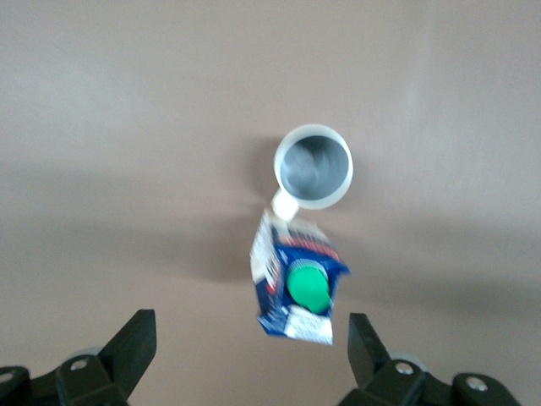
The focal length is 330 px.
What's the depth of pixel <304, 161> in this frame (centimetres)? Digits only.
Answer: 43.7
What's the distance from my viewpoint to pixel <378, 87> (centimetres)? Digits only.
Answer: 43.1
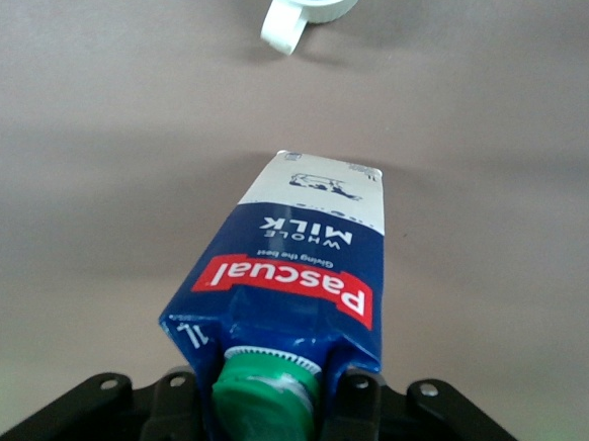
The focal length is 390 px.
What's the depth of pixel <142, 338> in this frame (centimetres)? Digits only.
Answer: 42.0
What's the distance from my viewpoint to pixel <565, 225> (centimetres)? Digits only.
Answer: 35.5
